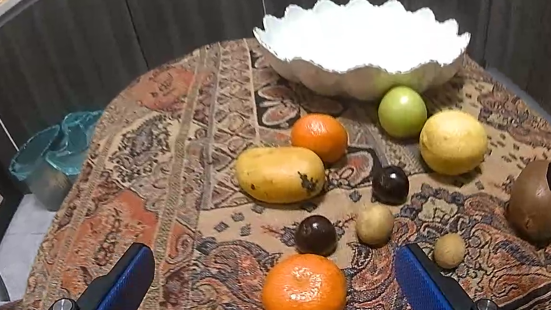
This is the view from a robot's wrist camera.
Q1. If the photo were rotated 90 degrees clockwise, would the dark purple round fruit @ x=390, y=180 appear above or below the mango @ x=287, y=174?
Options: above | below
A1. below

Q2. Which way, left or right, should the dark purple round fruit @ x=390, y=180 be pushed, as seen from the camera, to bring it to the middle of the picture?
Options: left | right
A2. left

